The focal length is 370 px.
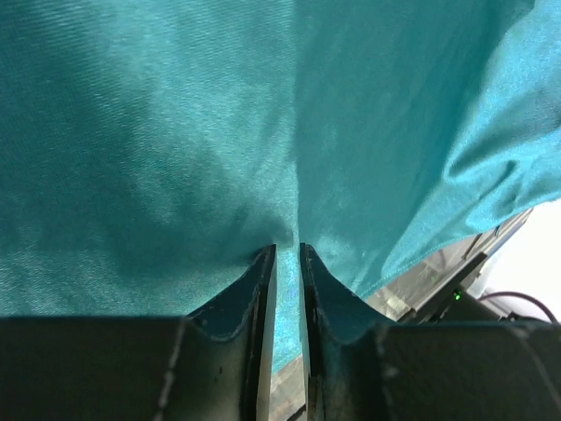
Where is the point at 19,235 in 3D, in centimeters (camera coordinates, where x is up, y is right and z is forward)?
(-0.6, -5.9, 8.3)

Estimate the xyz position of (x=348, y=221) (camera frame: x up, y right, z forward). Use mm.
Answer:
(-5, 33, 178)

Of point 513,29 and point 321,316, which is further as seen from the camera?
point 513,29

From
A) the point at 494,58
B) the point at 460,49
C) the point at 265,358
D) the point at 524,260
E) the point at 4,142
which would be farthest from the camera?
the point at 524,260

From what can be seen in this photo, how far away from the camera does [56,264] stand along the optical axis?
0.301ft

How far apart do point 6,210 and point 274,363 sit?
17.3 cm

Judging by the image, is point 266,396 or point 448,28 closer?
point 266,396

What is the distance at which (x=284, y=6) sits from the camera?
0.095 metres

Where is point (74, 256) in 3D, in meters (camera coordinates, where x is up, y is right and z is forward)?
(-0.012, -0.053, 0.094)

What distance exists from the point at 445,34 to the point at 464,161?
0.107 metres

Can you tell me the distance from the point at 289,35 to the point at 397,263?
199mm

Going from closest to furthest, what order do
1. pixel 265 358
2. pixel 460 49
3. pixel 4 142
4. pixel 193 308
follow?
1. pixel 4 142
2. pixel 265 358
3. pixel 193 308
4. pixel 460 49

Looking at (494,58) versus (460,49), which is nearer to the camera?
(460,49)

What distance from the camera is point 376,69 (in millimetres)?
133

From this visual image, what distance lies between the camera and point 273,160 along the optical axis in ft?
0.401

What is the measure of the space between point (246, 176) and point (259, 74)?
0.032 metres

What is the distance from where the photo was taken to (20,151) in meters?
0.075

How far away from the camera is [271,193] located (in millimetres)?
130

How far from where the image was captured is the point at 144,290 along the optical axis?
0.384 feet

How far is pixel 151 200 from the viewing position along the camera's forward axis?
101 mm

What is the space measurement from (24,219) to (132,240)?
2.7 cm

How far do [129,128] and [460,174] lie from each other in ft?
0.712

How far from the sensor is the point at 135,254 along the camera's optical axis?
0.352 feet
